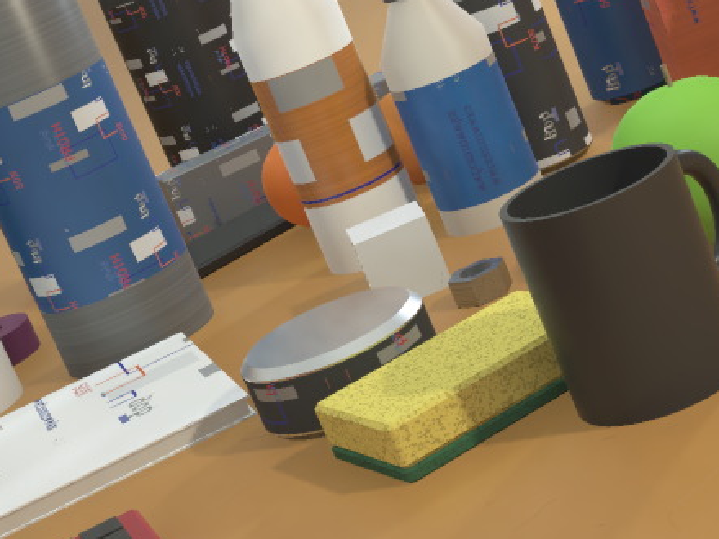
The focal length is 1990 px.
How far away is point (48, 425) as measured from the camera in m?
0.996

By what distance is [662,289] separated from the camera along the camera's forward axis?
705 mm

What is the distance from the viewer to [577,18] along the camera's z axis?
119.6cm

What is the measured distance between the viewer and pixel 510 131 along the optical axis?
105.0 cm

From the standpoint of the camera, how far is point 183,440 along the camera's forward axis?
2.973 ft

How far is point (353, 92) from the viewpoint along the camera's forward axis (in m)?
1.060

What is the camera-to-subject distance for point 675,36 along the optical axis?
108.1 cm

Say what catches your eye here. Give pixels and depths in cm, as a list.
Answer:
- jar [605, 18]: 118.6 cm
- block [401, 252]: 97.7 cm
